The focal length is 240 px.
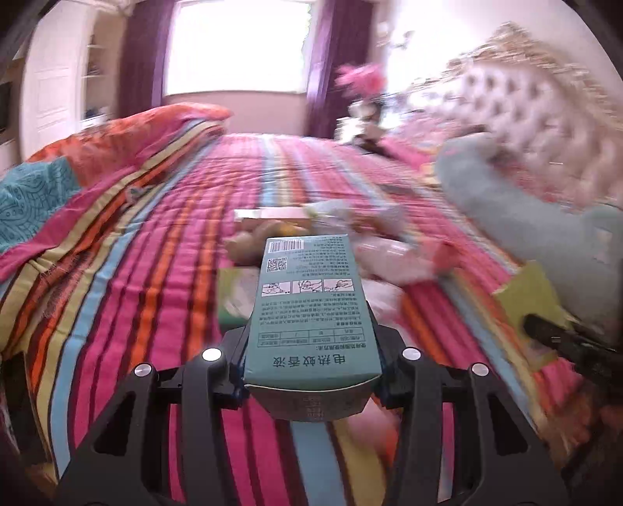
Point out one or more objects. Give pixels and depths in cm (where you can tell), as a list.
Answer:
- striped bedspread [156,253]: 31.5 cm
- folded orange quilt [127,136]: 45.1 cm
- tan plush toy [249,241]: 30.7 cm
- teal carton [310,306]: 9.6 cm
- green carton [525,295]

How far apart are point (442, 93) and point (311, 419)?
1.591 m

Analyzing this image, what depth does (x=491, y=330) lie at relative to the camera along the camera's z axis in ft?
0.897

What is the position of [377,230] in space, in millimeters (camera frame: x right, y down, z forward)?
(118, -43, 420)

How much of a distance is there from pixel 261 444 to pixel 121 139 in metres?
0.717

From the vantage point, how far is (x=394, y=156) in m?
1.204

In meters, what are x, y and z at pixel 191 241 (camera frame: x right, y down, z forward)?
(-0.195, -0.020, 0.355)

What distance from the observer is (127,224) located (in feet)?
1.193

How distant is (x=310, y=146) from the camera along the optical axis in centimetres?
111.8

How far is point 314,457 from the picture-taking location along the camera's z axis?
0.473 feet

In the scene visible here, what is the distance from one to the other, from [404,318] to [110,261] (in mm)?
443

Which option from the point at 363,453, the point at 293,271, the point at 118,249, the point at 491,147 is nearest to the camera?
the point at 293,271

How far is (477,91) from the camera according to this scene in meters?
0.776

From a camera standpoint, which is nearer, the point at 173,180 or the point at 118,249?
the point at 118,249

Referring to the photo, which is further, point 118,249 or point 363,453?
point 118,249

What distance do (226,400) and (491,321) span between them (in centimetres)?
38.8

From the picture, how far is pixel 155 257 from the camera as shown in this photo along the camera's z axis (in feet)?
1.014

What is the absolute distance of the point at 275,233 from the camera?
308mm
